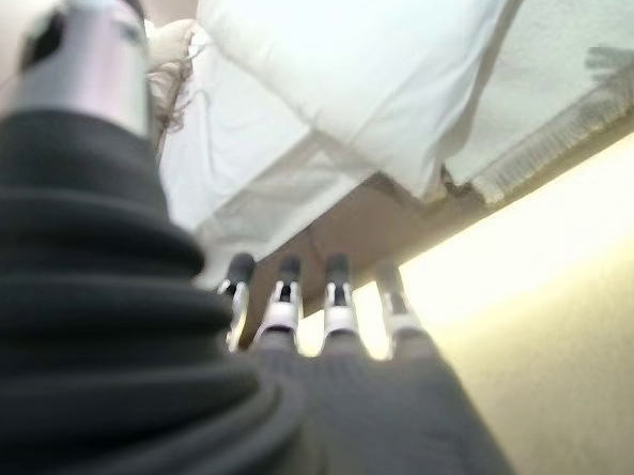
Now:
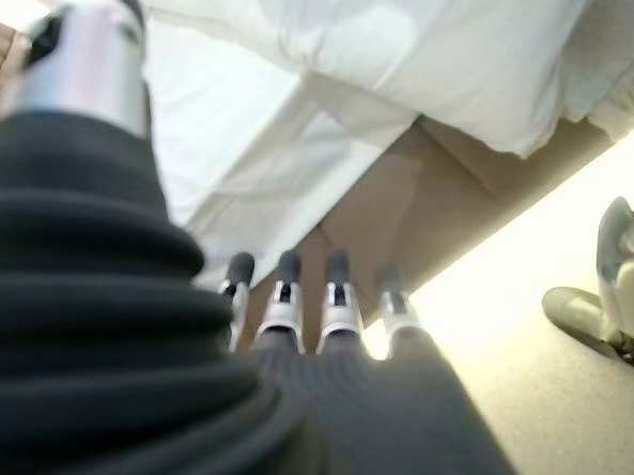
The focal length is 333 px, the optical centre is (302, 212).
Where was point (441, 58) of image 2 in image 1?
[378, 136]
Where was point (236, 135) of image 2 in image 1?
[265, 155]
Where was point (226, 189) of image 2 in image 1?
[252, 188]
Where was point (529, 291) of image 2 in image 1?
[448, 303]
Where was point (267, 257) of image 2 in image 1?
[271, 241]
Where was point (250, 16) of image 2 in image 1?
[285, 89]
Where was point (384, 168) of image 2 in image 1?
[356, 194]
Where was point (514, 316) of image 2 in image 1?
[434, 318]
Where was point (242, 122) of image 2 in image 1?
[270, 148]
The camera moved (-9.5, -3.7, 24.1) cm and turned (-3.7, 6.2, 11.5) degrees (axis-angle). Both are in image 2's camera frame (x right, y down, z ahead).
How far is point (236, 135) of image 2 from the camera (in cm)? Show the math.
Match in image 1: (265, 155)
Lens distortion: small
With the camera's turn undone = (265, 155) rotated by (3.7, -6.2, -11.5) degrees = (214, 144)
Disparity in x = 214 − 236 = -22 px
Pixels from centre = 214 − 302 = -88 px
Depth = (focal length × move right − pixels from centre × move ahead) ÷ disparity = (333 × (-9.5) − (-88) × 24.1) ÷ (-22) = (-3163.5 − (-2120.8)) ÷ (-22) = -1042.7 ÷ (-22) = 47.4 cm
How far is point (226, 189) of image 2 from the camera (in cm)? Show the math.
Match in image 1: (252, 188)
Lens distortion: small
With the camera's turn undone = (252, 188) rotated by (3.7, -6.2, -11.5) degrees = (208, 180)
Disparity in x = 208 − 226 = -18 px
Pixels from centre = 208 − 302 = -94 px
Depth = (focal length × move right − pixels from centre × move ahead) ÷ disparity = (333 × (-9.5) − (-94) × 24.1) ÷ (-18) = (-3163.5 − (-2265.4)) ÷ (-18) = -898.1 ÷ (-18) = 49.9 cm
